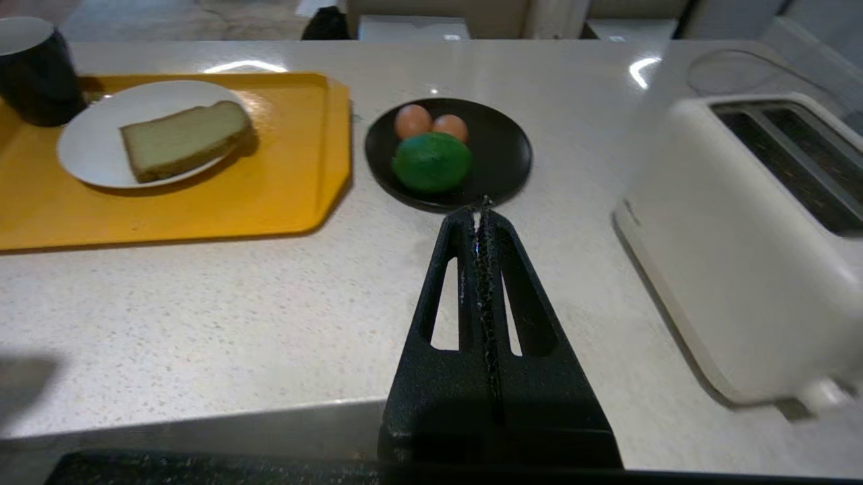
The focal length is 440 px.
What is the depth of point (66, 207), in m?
0.45
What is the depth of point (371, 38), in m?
1.91
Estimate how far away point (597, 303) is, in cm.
41.9
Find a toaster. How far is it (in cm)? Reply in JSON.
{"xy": [748, 250], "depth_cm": 31.0}
